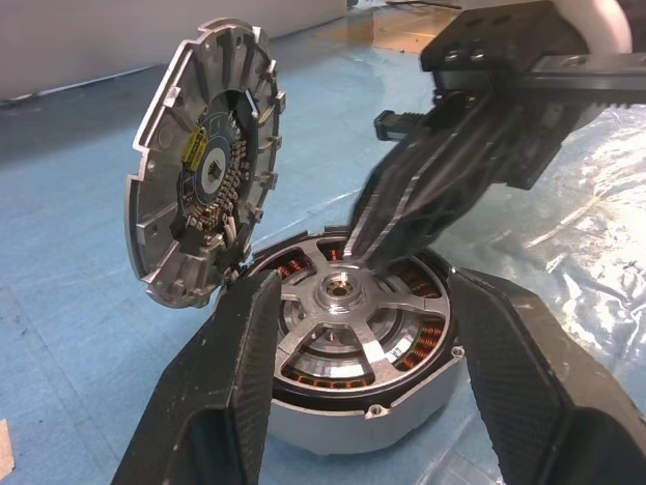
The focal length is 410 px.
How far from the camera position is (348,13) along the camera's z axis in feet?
2.811

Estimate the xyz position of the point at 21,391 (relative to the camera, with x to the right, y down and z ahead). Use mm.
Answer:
(-127, 63, 166)

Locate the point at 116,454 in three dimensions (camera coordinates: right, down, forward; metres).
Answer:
(-0.074, 0.076, 0.141)

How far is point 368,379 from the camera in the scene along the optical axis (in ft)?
0.421

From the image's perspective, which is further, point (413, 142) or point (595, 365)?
point (413, 142)

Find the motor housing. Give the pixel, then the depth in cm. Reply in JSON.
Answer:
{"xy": [383, 423], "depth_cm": 12.1}

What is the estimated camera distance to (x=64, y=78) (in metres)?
0.533

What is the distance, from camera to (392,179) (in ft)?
0.440

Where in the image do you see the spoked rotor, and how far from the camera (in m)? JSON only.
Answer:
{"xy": [318, 320], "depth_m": 0.142}

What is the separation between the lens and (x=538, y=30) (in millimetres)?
127

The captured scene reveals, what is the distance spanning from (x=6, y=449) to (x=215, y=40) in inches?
6.39

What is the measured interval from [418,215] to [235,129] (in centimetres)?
7.0

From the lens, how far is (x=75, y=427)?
0.494 feet

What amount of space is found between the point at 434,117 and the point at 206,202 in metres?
0.087

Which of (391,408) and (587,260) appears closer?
(391,408)

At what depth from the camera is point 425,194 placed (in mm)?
127

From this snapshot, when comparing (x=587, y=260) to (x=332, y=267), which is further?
(x=587, y=260)

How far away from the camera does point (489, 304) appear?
8.1 centimetres

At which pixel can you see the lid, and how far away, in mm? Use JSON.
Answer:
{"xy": [201, 172], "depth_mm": 129}

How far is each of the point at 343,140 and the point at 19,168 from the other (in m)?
0.283
